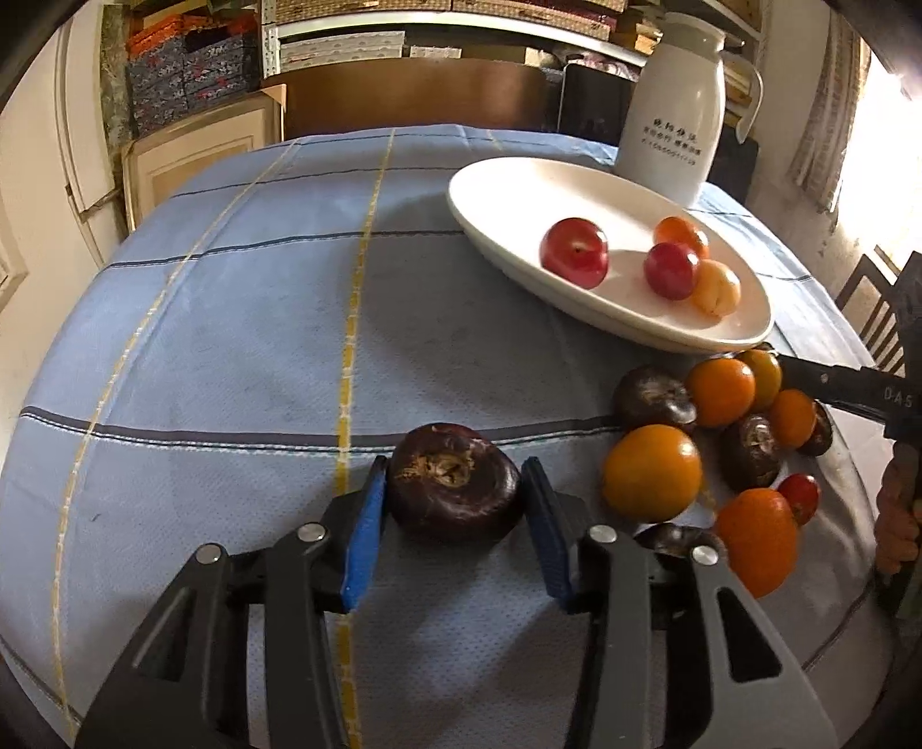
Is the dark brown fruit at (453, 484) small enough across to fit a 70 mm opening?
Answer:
Yes
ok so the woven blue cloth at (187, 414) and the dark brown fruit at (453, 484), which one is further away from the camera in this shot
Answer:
The woven blue cloth
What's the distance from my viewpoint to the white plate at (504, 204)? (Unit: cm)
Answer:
25.8 cm
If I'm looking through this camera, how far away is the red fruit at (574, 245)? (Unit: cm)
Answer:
16.7 cm
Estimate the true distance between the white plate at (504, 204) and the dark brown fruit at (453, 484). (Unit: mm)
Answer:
233 mm
